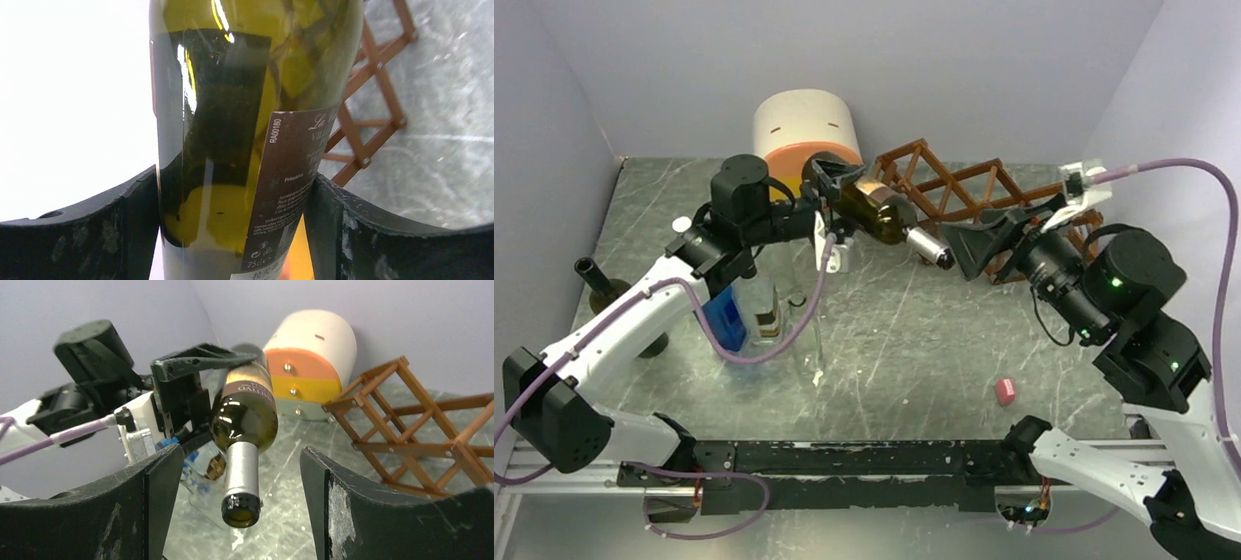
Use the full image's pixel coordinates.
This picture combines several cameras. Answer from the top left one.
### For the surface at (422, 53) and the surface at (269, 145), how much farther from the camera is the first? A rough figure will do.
Approximately 34 cm.

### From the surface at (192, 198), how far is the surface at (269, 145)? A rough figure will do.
The distance is about 3 cm.

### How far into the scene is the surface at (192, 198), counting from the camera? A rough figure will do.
The surface at (192, 198) sits about 9 cm away.

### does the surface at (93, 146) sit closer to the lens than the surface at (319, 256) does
no

